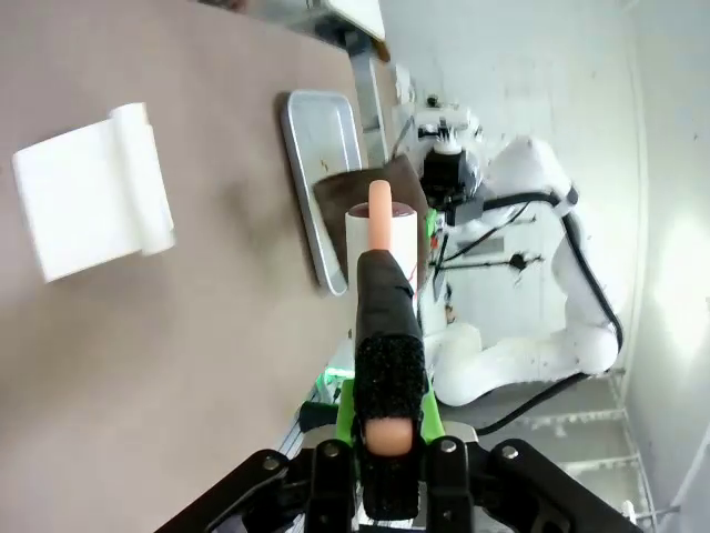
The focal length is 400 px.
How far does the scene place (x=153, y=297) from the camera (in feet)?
1.160

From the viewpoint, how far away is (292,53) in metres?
0.640

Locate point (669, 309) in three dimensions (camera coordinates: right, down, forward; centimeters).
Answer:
(242.8, 28.4, 243.4)

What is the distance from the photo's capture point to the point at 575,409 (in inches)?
133.28

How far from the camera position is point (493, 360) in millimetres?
902

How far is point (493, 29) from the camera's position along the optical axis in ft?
9.427

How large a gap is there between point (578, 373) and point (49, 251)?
1.003 m

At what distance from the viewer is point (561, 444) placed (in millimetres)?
3048

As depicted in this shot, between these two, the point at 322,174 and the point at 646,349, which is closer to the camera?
the point at 322,174

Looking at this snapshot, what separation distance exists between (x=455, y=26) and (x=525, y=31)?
0.612 metres

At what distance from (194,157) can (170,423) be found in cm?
28.7

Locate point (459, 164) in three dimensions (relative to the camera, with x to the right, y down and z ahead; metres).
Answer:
(0.146, -0.149, 0.536)

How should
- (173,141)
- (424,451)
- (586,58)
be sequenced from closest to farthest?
(424,451)
(173,141)
(586,58)

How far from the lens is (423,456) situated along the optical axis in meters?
0.103

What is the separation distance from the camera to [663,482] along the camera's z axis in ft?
6.909

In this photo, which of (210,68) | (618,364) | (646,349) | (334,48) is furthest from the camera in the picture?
(618,364)

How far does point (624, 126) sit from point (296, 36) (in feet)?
10.787

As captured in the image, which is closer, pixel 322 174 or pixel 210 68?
pixel 210 68

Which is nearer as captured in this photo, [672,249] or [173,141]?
[173,141]

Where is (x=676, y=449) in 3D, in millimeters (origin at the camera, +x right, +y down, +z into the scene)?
(2350, 1292, 2062)

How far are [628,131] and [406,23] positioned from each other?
2.161 m

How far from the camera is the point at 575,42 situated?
264.9cm

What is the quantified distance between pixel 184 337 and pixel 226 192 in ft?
0.602
